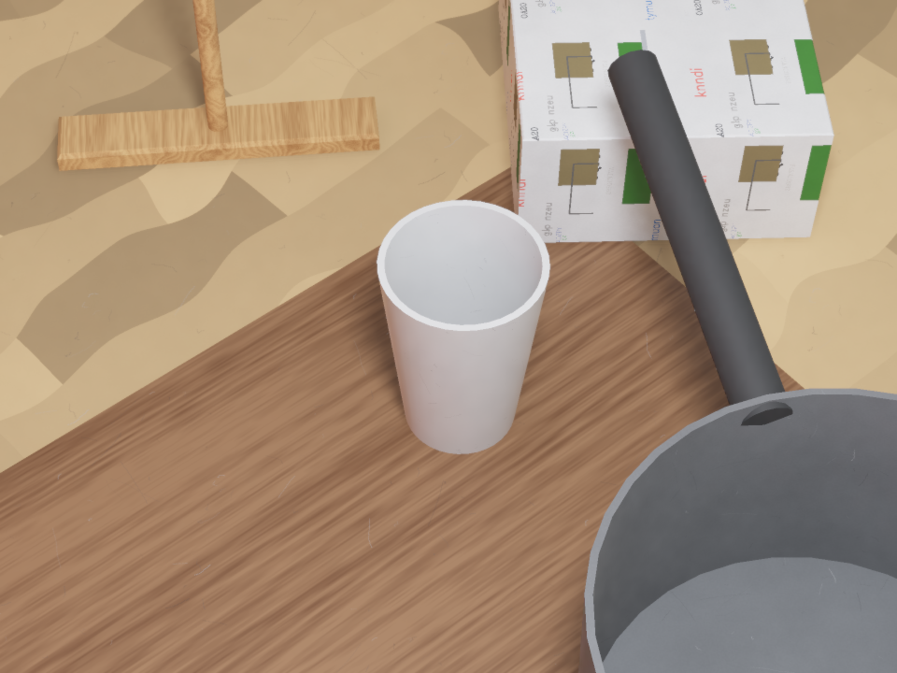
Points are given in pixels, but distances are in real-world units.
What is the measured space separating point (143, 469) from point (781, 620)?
0.930 ft

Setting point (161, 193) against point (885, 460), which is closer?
point (885, 460)

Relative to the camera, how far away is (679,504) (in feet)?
2.487

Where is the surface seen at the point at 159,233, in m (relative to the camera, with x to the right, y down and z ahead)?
(-0.141, -0.050, 0.937)

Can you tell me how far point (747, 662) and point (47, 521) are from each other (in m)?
0.303

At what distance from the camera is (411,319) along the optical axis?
77.6cm

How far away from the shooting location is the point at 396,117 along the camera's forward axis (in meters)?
0.988

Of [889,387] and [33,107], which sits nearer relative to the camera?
[889,387]

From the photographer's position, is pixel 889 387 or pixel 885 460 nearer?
pixel 885 460

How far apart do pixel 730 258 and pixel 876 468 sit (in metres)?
0.102

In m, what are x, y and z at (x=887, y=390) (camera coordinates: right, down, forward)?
(0.201, 0.025, 0.881)

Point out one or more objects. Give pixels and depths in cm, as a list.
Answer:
- cup [462, 287]: 84.7 cm

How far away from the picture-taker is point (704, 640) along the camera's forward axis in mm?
793

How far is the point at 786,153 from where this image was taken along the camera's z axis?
89.1 centimetres

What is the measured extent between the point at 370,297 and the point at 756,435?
0.234m

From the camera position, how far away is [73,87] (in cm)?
99.9

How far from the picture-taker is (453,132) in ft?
3.221

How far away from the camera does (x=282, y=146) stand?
37.87 inches
